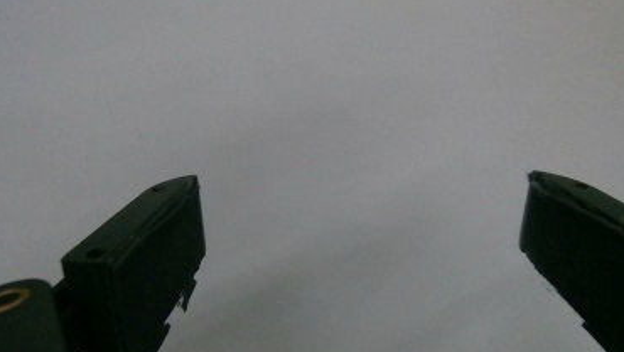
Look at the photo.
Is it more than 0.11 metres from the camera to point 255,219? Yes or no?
yes
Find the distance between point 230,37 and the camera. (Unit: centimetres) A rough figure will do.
About 21 centimetres from the camera.
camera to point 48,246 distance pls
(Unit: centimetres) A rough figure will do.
Looks like 14 centimetres.
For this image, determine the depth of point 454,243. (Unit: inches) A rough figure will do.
Roughly 6 inches.
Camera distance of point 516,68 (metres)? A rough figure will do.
It's roughly 0.20 metres from the lens.
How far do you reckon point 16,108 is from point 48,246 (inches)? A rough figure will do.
3 inches
